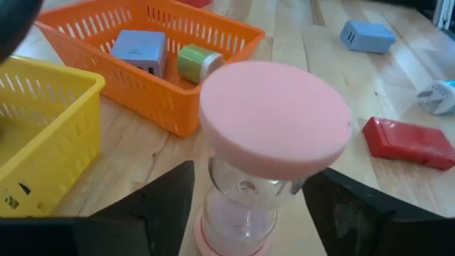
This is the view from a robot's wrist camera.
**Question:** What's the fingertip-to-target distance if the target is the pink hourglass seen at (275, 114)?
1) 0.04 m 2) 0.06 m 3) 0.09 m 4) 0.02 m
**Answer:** 2)

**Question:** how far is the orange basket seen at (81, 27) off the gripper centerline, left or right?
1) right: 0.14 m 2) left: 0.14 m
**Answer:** 2)

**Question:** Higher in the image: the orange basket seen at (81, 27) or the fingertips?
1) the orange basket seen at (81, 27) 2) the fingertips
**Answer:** 1)

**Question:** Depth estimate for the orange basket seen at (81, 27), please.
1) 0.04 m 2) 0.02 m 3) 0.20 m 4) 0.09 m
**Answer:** 3)

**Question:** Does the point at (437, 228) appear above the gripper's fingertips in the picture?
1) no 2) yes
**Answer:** 1)

